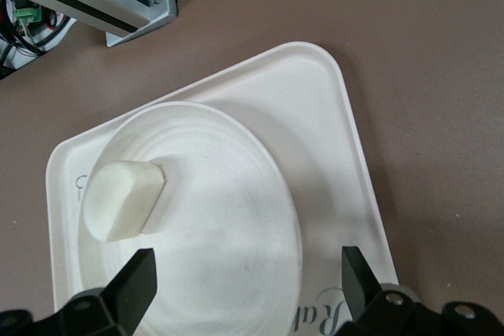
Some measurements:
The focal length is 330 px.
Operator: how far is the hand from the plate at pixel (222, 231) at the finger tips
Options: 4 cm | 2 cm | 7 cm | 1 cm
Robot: 7 cm
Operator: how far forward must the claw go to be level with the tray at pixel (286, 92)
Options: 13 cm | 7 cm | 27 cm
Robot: 7 cm
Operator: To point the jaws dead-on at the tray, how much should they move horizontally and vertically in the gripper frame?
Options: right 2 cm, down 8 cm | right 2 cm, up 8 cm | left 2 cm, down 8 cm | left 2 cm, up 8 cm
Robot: right 2 cm, up 8 cm
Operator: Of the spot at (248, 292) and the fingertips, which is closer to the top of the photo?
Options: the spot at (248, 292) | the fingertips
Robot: the fingertips
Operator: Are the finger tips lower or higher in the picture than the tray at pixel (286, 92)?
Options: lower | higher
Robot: lower
